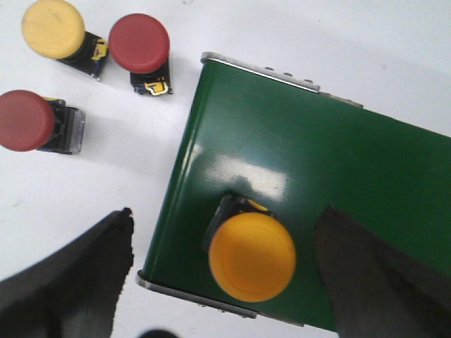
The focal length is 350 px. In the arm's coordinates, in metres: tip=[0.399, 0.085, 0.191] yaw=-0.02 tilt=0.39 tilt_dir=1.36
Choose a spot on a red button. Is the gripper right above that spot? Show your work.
Red button: at (27, 117)
Where the gripper would land: (206, 208)
Offset right in the picture ≈ -0.112 m
Offset up in the picture ≈ 0.053 m
Picture right, in the arm's axes = (cos(yaw), sin(yaw)) = (cos(-0.02), sin(-0.02)) = (1.000, -0.020)
Picture up, in the arm's axes = (-sin(yaw), cos(yaw)) = (0.020, 1.000)
Move = offset right · picture right + offset up · picture up = -0.112 · (1.000, -0.020) + 0.053 · (0.020, 1.000) = (-0.111, 0.055) m
Target = tip + move = (0.399, 0.085) + (-0.111, 0.055) = (0.288, 0.140) m
Distance to move = √((-0.111)² + 0.055²) = 0.124 m
Lined up (within 0.02 m)? 0.124 ≥ 0.02, so no
